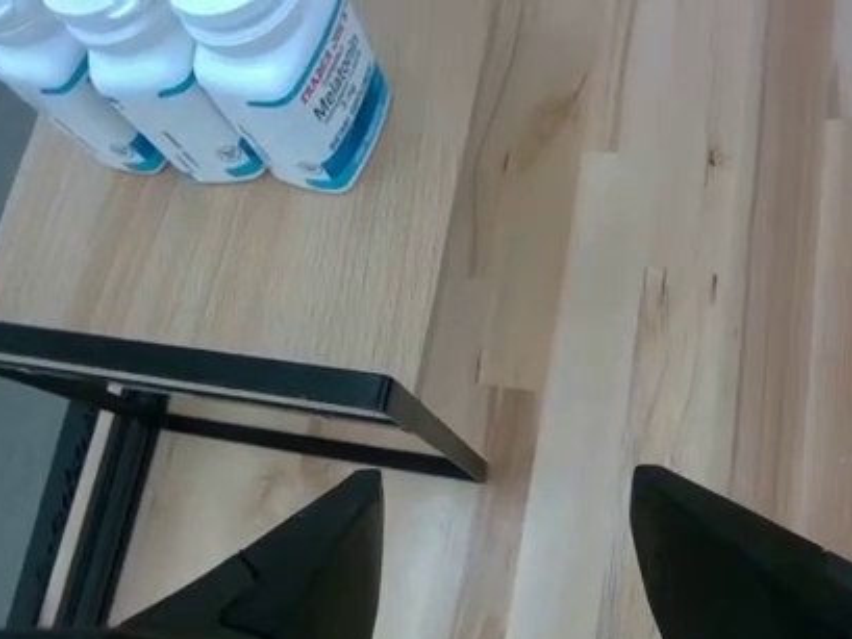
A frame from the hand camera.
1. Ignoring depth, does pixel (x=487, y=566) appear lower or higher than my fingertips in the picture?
lower
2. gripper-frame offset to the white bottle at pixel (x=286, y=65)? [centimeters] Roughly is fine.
left by 6 cm / up by 8 cm / forward by 12 cm
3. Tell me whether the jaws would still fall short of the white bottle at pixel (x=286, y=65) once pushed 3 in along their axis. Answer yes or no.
yes
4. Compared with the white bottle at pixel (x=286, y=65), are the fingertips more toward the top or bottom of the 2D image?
bottom
